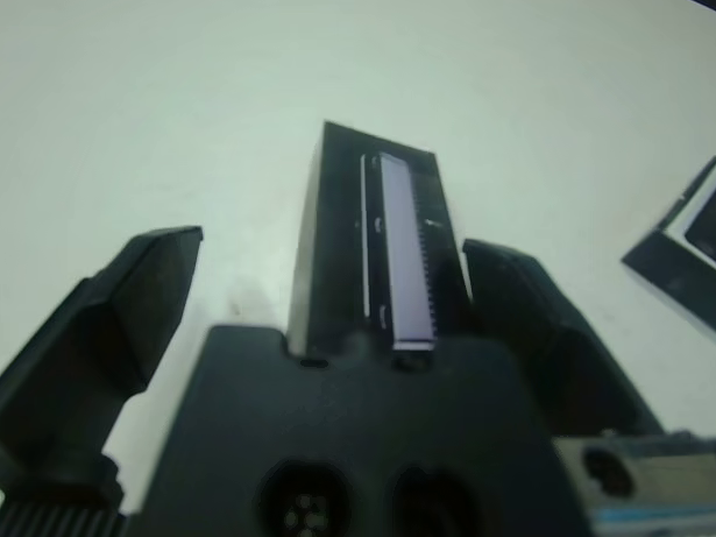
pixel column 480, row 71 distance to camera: 279 mm.
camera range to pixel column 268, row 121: 205 mm.
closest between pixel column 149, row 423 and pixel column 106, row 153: Pixel column 149, row 423.
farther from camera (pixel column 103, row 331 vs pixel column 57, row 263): Pixel column 57, row 263.
